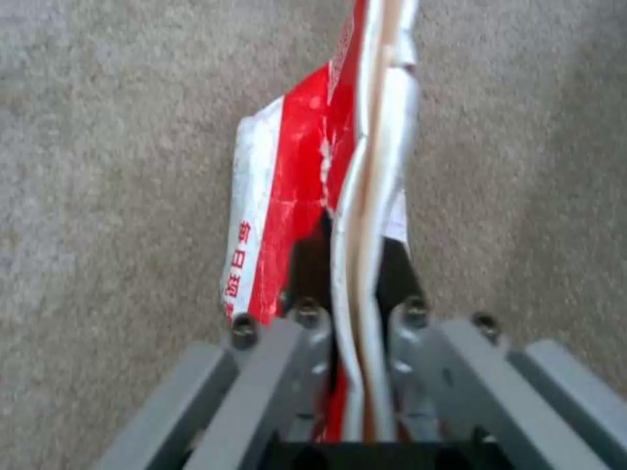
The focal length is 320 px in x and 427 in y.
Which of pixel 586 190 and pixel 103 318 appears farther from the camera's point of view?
pixel 586 190

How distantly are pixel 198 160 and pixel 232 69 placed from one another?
4.6cm

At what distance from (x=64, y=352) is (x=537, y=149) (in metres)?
0.275

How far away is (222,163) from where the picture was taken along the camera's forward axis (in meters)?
0.160

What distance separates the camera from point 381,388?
0.094m

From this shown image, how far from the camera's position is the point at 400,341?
0.291 ft

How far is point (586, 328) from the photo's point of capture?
0.183 m

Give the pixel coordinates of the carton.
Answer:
(294, 183)

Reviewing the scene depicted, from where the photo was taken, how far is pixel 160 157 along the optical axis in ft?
0.504

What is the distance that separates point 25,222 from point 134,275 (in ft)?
0.154

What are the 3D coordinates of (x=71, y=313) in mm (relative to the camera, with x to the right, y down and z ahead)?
(-99, 24, 129)

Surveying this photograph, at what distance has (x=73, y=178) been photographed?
142mm

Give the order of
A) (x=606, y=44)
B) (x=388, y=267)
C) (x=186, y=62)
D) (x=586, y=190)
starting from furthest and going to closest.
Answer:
(x=606, y=44)
(x=586, y=190)
(x=186, y=62)
(x=388, y=267)

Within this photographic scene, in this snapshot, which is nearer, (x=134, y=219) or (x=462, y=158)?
(x=134, y=219)

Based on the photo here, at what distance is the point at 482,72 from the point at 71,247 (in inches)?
9.90

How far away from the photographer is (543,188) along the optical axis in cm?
20.3

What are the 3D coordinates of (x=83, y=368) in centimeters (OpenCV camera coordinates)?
(-9.1, 4.0, 12.5)

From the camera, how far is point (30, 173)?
13.9cm
